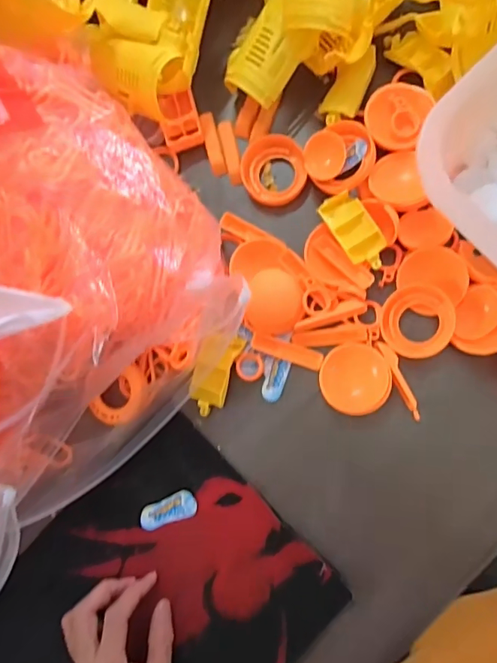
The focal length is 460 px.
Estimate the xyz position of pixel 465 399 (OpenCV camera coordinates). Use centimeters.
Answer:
(17.6, 5.5, 35.7)

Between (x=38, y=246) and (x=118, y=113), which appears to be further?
(x=118, y=113)

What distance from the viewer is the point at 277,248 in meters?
0.390

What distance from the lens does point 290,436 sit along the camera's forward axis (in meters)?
0.386

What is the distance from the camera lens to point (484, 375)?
0.353 metres

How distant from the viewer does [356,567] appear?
35.6 centimetres

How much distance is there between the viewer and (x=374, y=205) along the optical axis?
36.9 cm

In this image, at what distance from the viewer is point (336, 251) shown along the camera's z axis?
38.9 centimetres

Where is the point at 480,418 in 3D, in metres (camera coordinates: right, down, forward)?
(0.187, 0.070, 0.353)

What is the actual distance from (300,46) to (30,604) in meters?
0.542

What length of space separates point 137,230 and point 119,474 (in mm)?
210

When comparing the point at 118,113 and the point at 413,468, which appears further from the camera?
the point at 118,113

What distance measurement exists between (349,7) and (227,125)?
13.5cm

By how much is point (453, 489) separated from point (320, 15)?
381mm

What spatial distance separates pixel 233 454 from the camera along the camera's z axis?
1.284ft

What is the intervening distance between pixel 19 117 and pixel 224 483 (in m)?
0.323

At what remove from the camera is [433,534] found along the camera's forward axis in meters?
0.349

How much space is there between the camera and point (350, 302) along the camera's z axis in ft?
1.237

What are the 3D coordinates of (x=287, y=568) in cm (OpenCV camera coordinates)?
(3.2, 19.7, 36.6)

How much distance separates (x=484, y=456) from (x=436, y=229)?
186 millimetres
